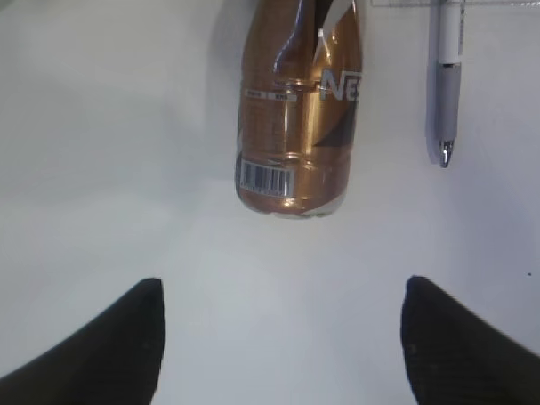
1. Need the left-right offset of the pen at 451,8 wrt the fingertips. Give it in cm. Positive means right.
+8.3
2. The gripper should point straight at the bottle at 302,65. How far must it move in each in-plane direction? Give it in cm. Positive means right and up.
[+0.8, +5.7]
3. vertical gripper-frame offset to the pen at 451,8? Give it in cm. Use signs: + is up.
+8.0
